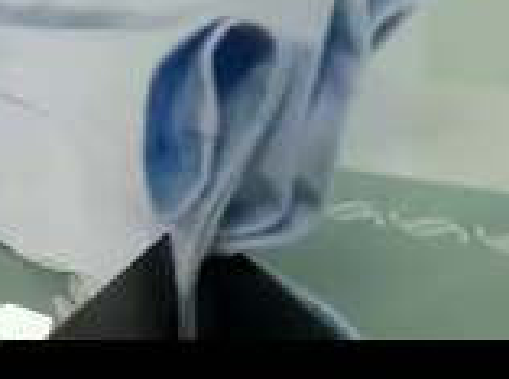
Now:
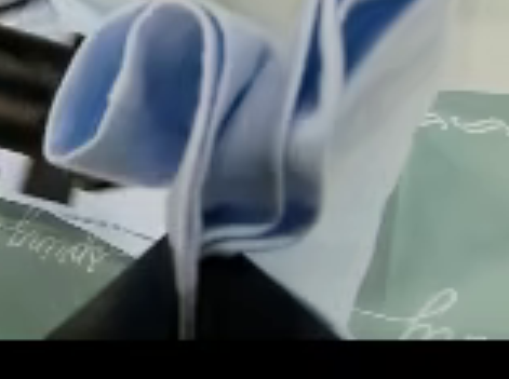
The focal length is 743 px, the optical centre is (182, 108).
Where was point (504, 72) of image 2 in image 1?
[361, 149]
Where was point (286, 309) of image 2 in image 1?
on the gripper
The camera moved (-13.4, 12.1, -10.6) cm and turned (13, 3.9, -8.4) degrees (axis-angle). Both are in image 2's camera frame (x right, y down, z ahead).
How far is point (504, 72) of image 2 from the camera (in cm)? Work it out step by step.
Same point in image 1: (361, 149)
Lens distortion: small
Without the rotation = (361, 149) rotated by (-13, -3.9, 8.4) degrees = (294, 344)
Parallax in y = 344 - 72 = 272 px
Pixels from centre = 344 - 108 = 236 px
Depth = (focal length * move down - pixels from centre * move ahead) / parallax = (743 * 12.1 - 236 * (-10.6)) / 272 = (8990.3 - (-2501.6)) / 272 = 11491.9 / 272 = 42.2 cm
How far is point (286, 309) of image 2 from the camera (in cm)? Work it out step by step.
Same point in image 1: it moves with the camera, so can't triangulate
Depth by eye ~ 14.4 cm
